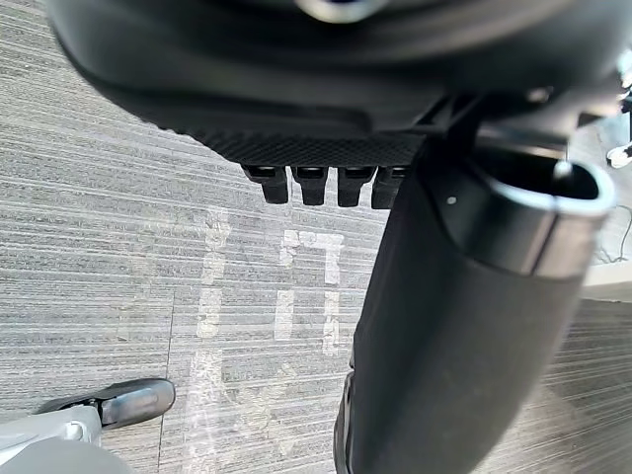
What depth does the camera see the spot at (106, 333) at?
1) 71.6 centimeters 2) 50.4 centimeters
2
How much more depth does the spot at (34, 275) have than the spot at (531, 99)?
1) 42.9 centimeters 2) 79.8 centimeters
1
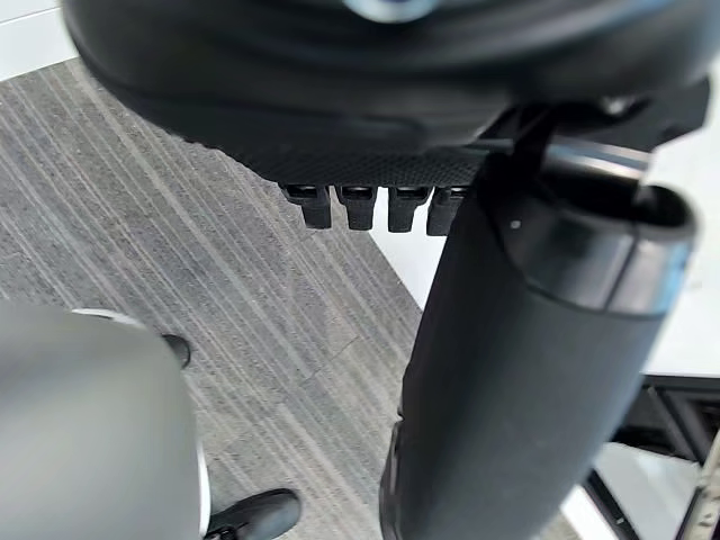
What depth does the camera see the spot at (344, 461) at?
1) 60.5 centimeters 2) 119.3 centimeters
1
How much more depth does the spot at (624, 416) have than the spot at (47, 437)?
1) 8.0 centimeters 2) 3.8 centimeters 3) 36.2 centimeters 4) 17.0 centimeters
3
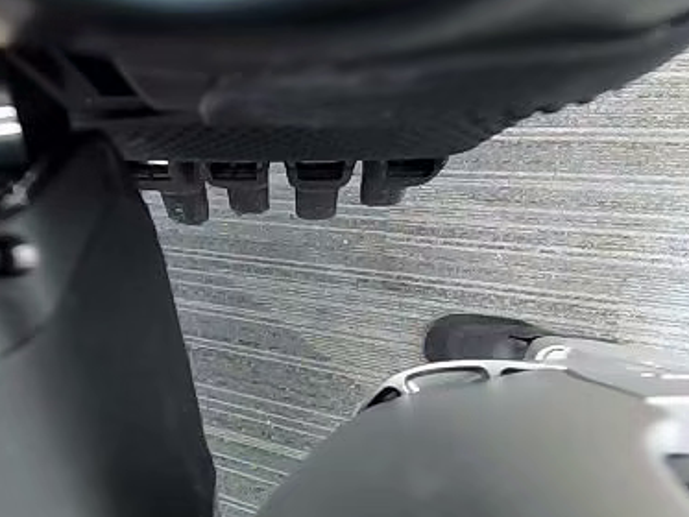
What depth does the camera see the spot at (394, 309) at?
1) 64.4 centimeters 2) 35.8 centimeters 3) 19.9 centimeters
1
How much more depth does the spot at (518, 488) have than the spot at (91, 163)?
1) 3.2 centimeters 2) 2.0 centimeters
1
